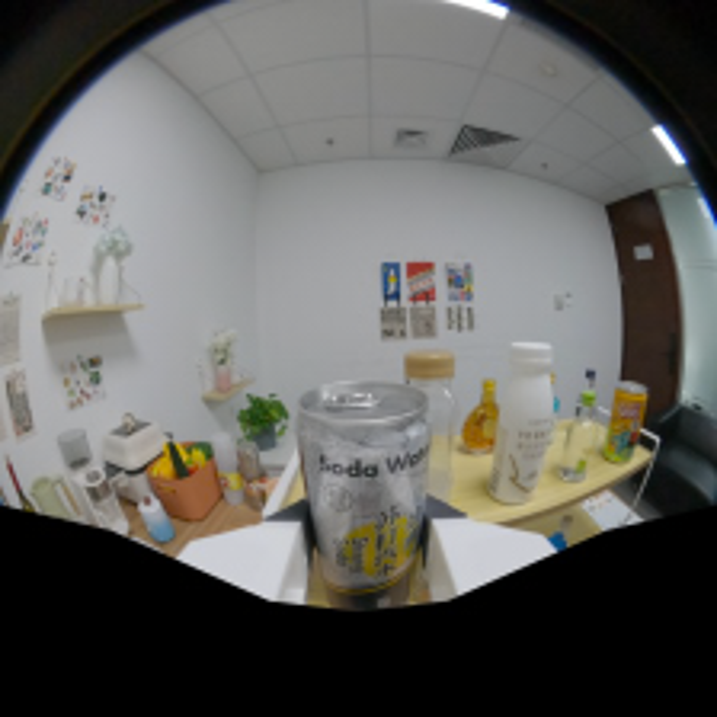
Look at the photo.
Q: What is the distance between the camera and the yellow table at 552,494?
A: 0.20 metres
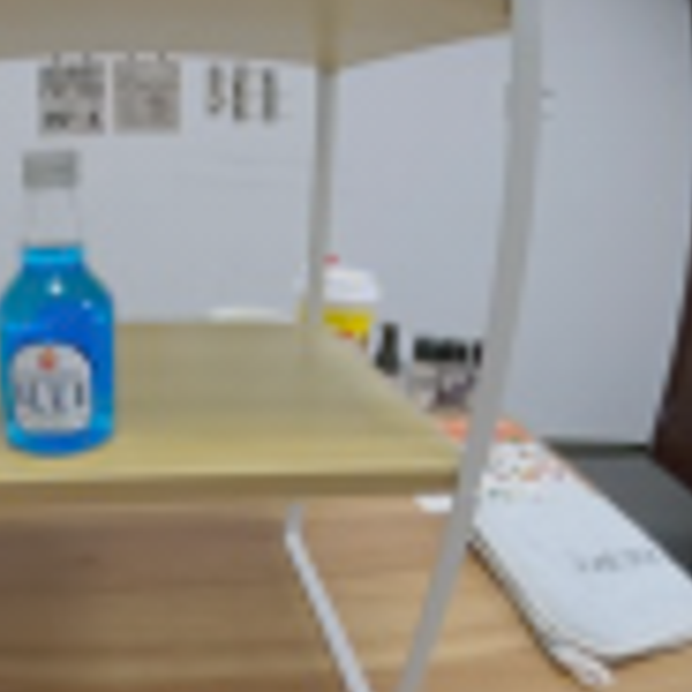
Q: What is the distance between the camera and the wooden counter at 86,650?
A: 0.31 metres
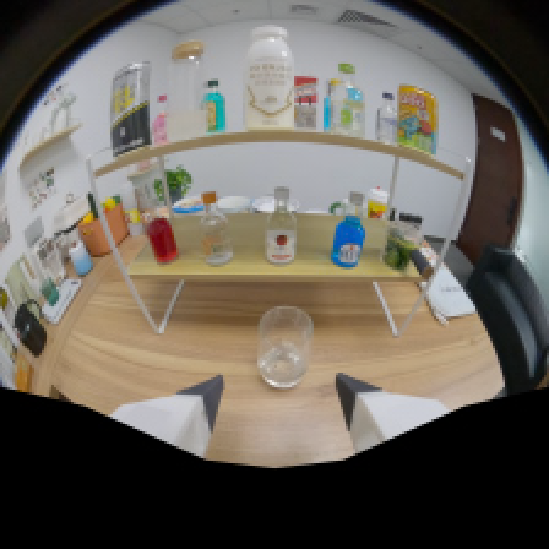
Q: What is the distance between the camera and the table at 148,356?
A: 0.34 metres
